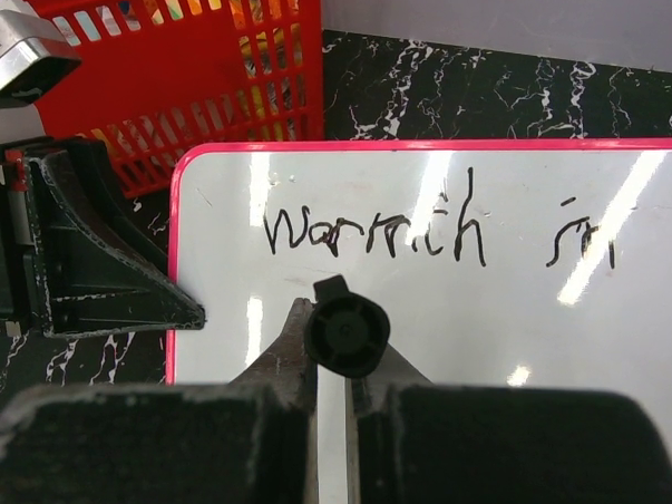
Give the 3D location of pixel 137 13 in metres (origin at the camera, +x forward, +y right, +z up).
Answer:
(0.325, -0.147, 0.177)

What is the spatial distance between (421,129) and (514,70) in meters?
0.160

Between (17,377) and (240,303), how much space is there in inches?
10.99

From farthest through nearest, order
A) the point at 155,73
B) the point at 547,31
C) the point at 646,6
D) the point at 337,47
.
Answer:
the point at 337,47, the point at 547,31, the point at 646,6, the point at 155,73

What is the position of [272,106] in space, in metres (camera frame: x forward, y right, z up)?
(0.439, -0.064, 0.146)

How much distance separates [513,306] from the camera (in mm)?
227

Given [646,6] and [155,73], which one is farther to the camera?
[646,6]

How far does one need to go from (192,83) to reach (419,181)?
255 mm

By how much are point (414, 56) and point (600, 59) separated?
0.764ft

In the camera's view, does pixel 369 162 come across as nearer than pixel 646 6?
Yes

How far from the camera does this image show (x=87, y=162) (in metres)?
0.249

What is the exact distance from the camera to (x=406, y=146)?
240 millimetres

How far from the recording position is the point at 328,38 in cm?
63.9

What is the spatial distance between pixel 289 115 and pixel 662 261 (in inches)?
13.78

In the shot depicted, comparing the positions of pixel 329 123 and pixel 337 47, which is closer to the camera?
pixel 329 123

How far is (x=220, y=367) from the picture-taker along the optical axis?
0.259m

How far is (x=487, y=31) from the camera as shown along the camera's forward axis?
0.569m

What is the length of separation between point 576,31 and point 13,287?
2.041ft

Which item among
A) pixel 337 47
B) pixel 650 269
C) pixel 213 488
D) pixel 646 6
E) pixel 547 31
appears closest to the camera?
pixel 213 488

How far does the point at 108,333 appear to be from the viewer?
0.244 meters

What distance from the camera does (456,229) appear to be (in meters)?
0.235

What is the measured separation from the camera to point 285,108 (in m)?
0.448

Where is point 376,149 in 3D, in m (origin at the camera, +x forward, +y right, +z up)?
(0.244, 0.022, 0.057)
